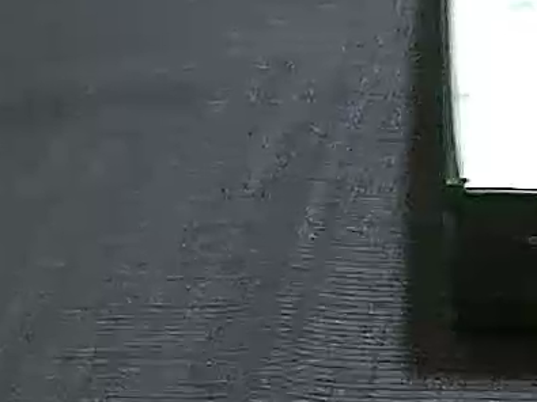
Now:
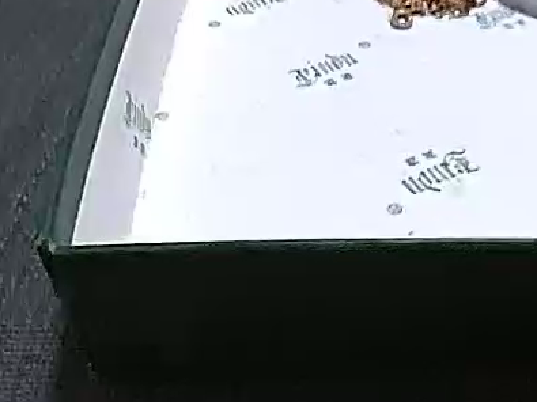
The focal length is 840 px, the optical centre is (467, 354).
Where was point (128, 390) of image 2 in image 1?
[485, 337]
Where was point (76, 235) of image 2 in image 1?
[457, 178]
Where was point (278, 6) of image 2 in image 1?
out of view
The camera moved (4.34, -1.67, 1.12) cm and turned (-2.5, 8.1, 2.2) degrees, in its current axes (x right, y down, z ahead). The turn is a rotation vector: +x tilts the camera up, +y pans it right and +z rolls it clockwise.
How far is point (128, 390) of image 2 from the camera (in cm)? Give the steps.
Match in image 1: (485, 337)
Lens distortion: too large to triangulate
Depth by eye ≈ 14.7 cm
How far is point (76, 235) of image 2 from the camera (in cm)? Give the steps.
Match in image 1: (457, 178)
Lens distortion: too large to triangulate
Depth by eye ≈ 13.2 cm
